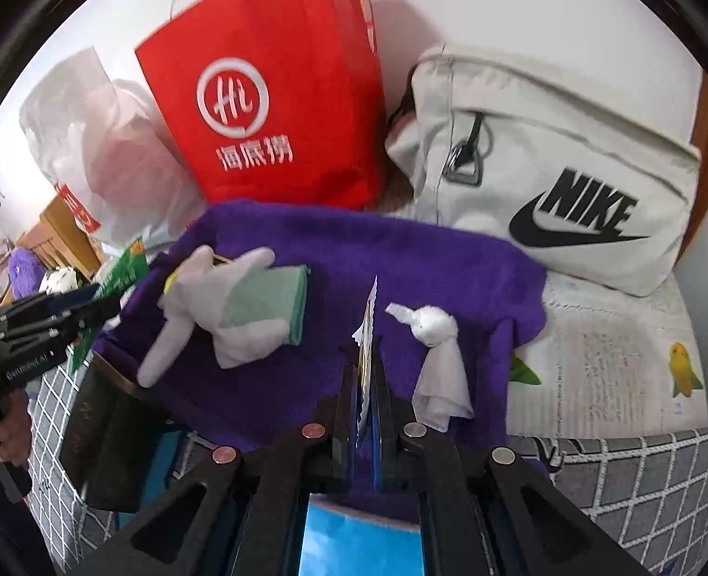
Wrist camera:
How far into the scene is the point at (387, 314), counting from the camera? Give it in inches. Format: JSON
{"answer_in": 8.5}
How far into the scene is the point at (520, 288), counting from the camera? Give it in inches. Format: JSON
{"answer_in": 7.2}
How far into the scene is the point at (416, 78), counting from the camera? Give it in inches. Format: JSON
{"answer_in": 7.7}
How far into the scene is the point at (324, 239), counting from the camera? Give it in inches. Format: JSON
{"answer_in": 10.6}
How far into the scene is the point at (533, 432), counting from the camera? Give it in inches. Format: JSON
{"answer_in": 5.8}
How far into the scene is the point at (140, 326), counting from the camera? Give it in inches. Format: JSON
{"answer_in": 8.9}
